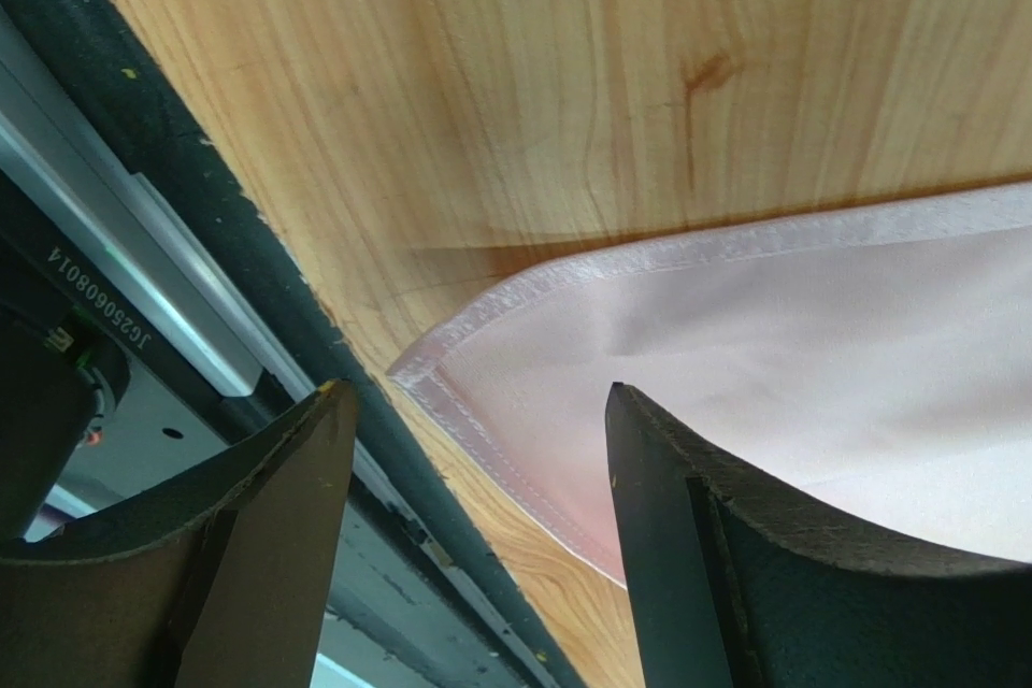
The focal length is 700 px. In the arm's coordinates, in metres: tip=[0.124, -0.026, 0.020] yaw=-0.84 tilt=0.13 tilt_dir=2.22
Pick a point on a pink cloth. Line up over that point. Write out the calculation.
Pink cloth: at (900, 347)
Going straight down, the gripper lands at: (490, 329)
Offset right in the picture ~ 0.086 m
Offset up in the picture ~ 0.011 m (as if seen from straight overhead; perspective puts the point's pixel below the landing spot)
Picture right, in the arm's axes = (cos(yaw), sin(yaw)) = (cos(-0.84), sin(-0.84)) = (0.667, -0.745)
Picture up, in the arm's axes = (-sin(yaw), cos(yaw)) = (0.745, 0.667)
Move = offset right * picture right + offset up * picture up = 0.086 * (0.667, -0.745) + 0.011 * (0.745, 0.667) = (0.066, -0.057) m
Target = tip + move = (0.124, -0.026) + (0.066, -0.057) = (0.190, -0.083) m
Length of the move = sqrt(0.066**2 + (-0.057)**2) = 0.087 m
Lined up already (within 0.02 m)? 0.087 >= 0.02, so no
